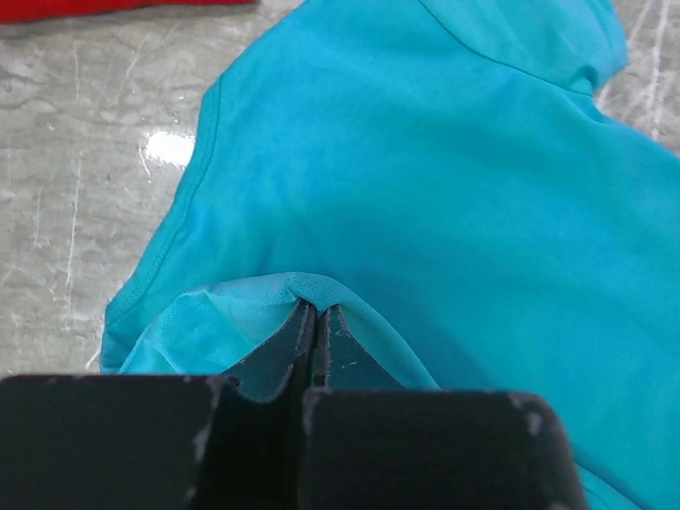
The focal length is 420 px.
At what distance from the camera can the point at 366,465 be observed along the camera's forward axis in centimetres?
3.0

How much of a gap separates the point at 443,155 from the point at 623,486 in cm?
30.8

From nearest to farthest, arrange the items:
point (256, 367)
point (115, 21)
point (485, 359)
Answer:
point (256, 367), point (115, 21), point (485, 359)

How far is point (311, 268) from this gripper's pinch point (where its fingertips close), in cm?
14.2

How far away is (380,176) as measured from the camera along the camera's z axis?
287mm

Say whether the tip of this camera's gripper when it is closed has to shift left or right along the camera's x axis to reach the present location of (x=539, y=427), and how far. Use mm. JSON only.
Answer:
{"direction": "right", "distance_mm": 21}

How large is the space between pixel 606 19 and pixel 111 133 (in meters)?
0.35

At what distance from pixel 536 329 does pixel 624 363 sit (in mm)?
82

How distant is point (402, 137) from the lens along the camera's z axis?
284 mm

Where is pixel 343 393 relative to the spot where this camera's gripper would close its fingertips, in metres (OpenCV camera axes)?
(0.006, -0.007, -0.116)

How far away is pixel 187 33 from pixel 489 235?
24.5 cm

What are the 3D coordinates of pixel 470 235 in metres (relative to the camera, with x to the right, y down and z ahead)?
(0.094, -0.016, 0.298)

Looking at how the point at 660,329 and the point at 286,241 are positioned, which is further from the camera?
the point at 660,329

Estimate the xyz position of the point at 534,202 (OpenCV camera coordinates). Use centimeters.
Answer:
(14.2, -4.0, 30.0)

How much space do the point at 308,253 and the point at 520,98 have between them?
0.18 m

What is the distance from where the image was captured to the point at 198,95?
0.27m

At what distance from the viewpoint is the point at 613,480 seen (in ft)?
1.10

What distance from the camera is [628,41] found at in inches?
11.59

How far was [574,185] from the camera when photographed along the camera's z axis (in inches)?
11.80

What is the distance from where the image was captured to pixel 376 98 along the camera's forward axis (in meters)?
0.28

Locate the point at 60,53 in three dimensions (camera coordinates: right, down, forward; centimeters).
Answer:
(-17.5, -12.8, 25.8)

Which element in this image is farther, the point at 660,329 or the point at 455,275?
the point at 660,329

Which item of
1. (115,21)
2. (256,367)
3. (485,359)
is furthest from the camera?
(485,359)

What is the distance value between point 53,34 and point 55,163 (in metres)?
0.08

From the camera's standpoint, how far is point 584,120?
0.29 metres

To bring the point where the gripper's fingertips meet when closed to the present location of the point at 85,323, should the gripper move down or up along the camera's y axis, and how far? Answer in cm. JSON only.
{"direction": "down", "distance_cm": 2.7}

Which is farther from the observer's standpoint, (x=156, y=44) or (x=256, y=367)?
(x=156, y=44)
